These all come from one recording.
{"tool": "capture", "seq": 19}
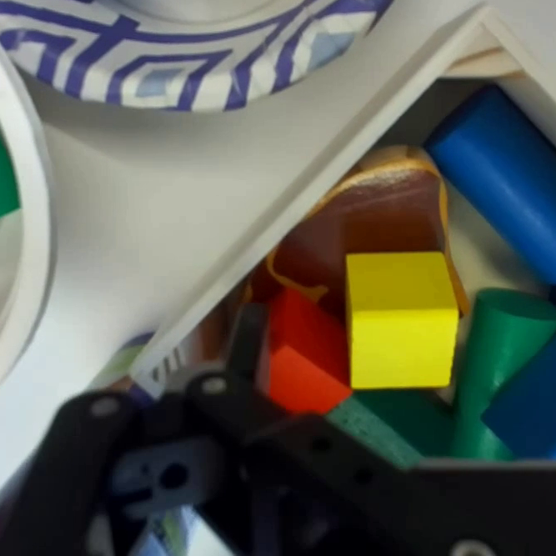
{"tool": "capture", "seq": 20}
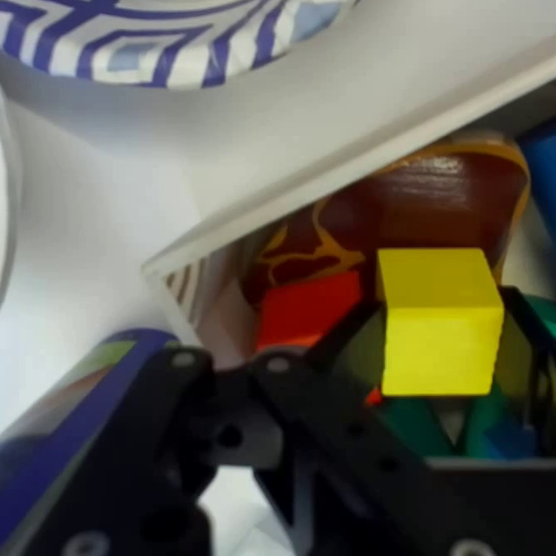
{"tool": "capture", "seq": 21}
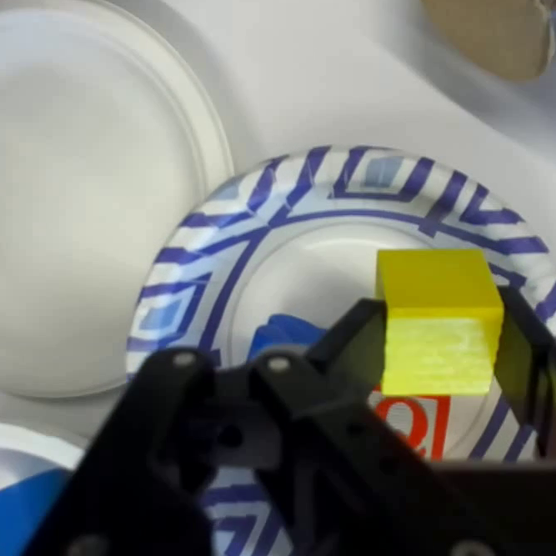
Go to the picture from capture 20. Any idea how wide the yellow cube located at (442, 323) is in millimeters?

Approximately 29 mm

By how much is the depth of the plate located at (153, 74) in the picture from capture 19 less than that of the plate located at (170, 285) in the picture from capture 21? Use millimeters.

30 mm

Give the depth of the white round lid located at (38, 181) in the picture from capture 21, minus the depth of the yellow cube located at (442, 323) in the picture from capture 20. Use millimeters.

92 mm

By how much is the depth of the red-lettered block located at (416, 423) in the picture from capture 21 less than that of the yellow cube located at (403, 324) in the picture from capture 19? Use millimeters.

73 mm

